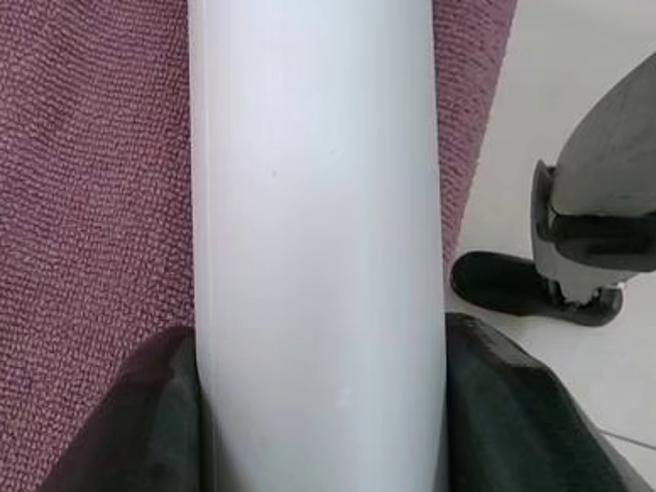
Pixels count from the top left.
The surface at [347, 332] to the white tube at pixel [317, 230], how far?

12 millimeters.

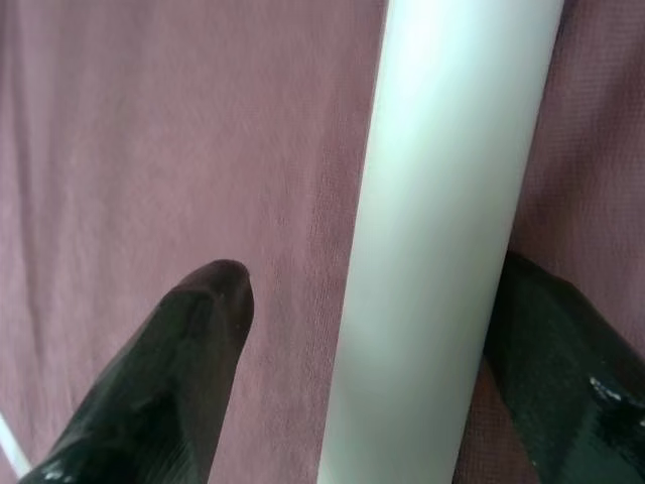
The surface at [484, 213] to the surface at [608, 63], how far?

40 millimeters.

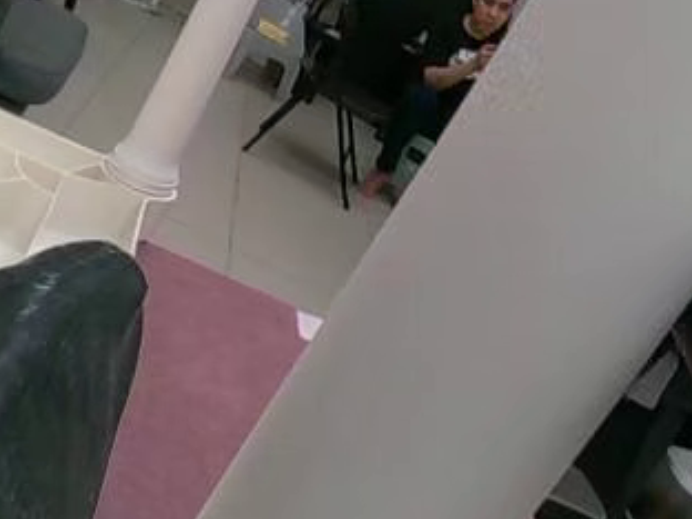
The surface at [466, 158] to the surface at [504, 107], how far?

6 millimeters.

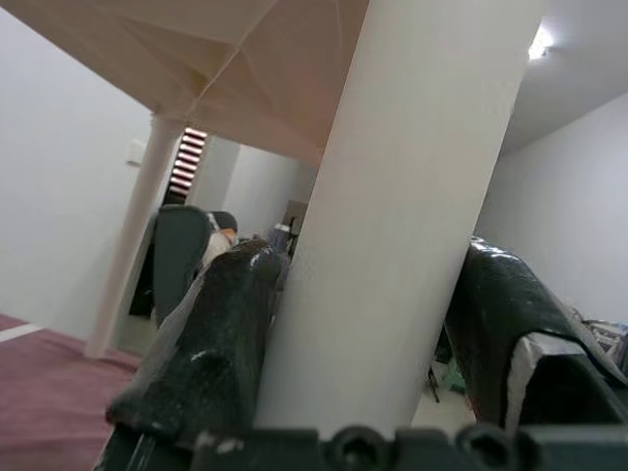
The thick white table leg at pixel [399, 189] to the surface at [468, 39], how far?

29 millimeters.

